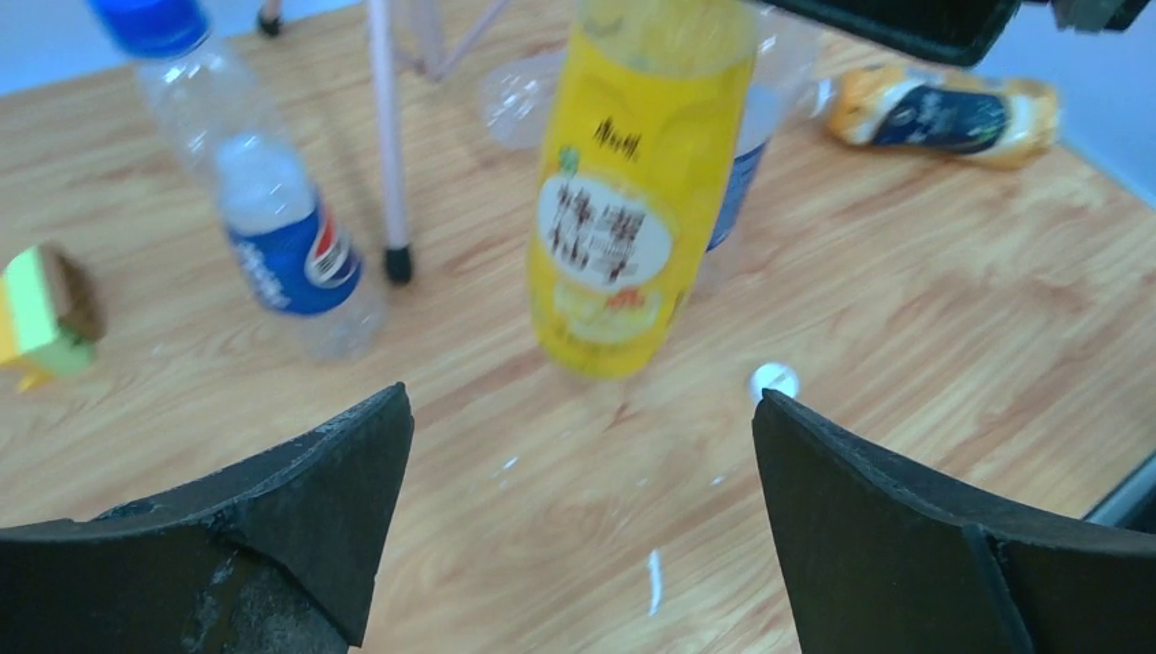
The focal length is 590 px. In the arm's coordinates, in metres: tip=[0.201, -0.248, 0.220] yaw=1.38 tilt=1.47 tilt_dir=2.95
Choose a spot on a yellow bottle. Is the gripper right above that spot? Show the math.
Yellow bottle: pixel (608, 259)
Where the gripper would land: (563, 570)
Offset right in the image ≈ 0.009 m
Offset up in the image ≈ 0.072 m
Image right, in the arm's axes = (cos(yaw), sin(yaw)) = (cos(1.38), sin(1.38)) = (0.190, 0.982)
Image up, in the arm's axes = (-sin(yaw), cos(yaw)) = (-0.982, 0.190)
Move = offset right × image right + offset up × image up = 0.009 × (0.190, 0.982) + 0.072 × (-0.982, 0.190) = (-0.069, 0.023) m
Target = tip + move = (0.201, -0.248) + (-0.069, 0.023) = (0.132, -0.225) m
Length of the move = √((-0.069)² + 0.023²) = 0.073 m
Lined up (within 0.02 m)? 0.073 ≥ 0.02, so no
